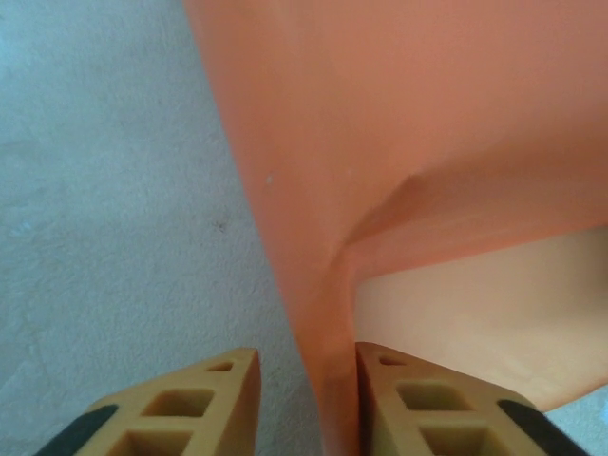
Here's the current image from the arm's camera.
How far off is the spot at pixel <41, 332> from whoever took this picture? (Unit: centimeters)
I'd estimate 10.3 cm.
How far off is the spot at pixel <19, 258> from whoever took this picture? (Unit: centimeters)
I'd estimate 10.5 cm.
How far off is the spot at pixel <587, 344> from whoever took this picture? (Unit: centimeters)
I'd estimate 11.0 cm.
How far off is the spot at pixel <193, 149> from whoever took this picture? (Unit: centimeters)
I'd estimate 11.2 cm.
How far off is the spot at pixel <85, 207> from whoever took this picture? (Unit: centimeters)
I'd estimate 10.8 cm.
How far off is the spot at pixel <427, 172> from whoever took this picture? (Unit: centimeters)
I'd estimate 11.1 cm.
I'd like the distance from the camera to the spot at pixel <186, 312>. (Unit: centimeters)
Its depth is about 10.7 cm.
